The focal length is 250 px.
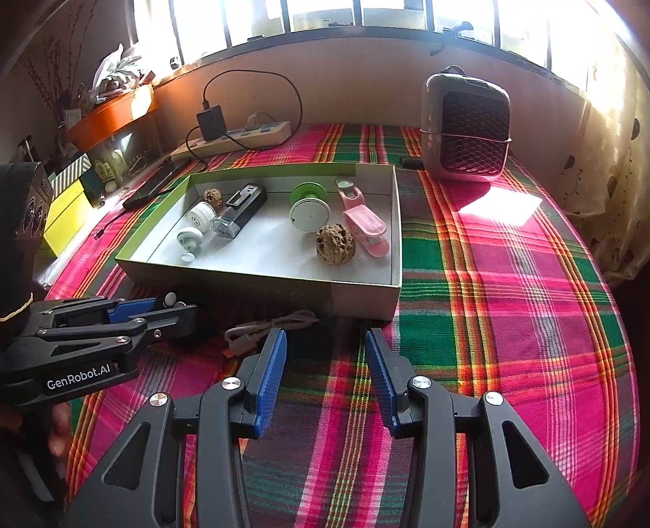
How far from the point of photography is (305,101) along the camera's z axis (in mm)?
431

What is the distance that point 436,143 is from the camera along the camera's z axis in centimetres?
23.0

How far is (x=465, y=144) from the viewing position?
0.219m

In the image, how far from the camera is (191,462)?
3.89 inches

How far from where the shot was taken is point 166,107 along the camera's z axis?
447 mm

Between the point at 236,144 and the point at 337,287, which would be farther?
the point at 236,144

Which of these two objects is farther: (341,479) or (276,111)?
(276,111)

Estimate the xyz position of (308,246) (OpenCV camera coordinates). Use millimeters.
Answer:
(-12, -21, 204)

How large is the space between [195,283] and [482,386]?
0.204 metres

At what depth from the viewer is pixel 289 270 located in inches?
7.44

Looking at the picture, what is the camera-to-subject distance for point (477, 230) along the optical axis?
20.2 centimetres

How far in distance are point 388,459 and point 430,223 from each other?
193 mm

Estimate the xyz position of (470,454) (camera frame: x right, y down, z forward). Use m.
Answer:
(0.047, 0.059, 0.054)

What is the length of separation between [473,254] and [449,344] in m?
0.090

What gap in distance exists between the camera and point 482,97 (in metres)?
0.178

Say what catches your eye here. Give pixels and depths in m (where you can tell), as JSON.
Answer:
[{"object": "plaid cloth", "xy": [508, 309], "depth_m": 0.145}, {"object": "white cable", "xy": [270, 325]}, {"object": "small heater", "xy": [467, 130], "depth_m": 0.207}, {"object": "power strip", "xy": [238, 135], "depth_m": 0.401}]

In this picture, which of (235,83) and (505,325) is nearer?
(505,325)

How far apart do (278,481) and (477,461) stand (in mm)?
98
